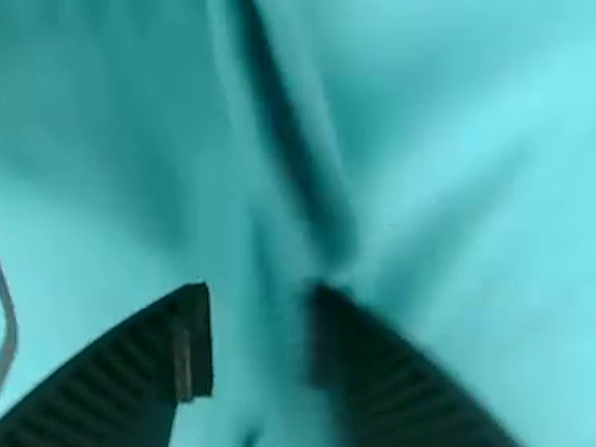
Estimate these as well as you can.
Please tell me the depth of point x=89, y=286 as seen from the camera. Measure in centimetres. Digits only.
13.7
In terms of depth, which comes first from the camera: point x=433, y=268 or point x=154, y=389?
point x=154, y=389
Tell which is farther away: point x=461, y=176 or point x=427, y=407.
point x=461, y=176
I want to know how far point x=517, y=420 is from the camera. Measure in centimetres. Digits only.
15.2
Distance of point x=175, y=299 from the lens, in centimetres? Digits only.
12.3
How far off is point x=427, y=407 from point x=517, y=420, in centimetres? Digits only.
6.1
